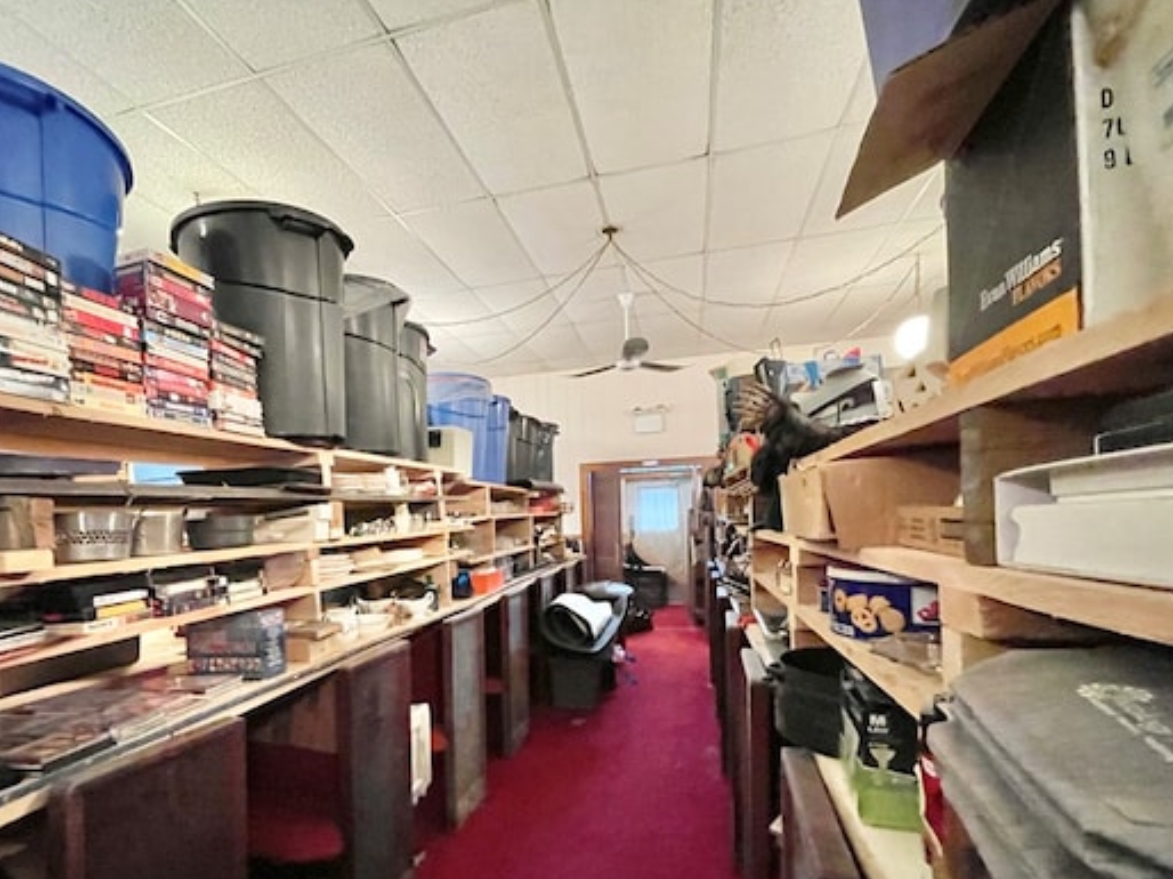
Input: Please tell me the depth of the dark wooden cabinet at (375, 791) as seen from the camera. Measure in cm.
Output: Approximately 190.3 centimeters.
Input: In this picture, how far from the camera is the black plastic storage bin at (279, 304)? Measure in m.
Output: Approximately 1.789 meters.
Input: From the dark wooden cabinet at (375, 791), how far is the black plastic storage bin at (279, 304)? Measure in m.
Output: Approximately 1.340 meters.
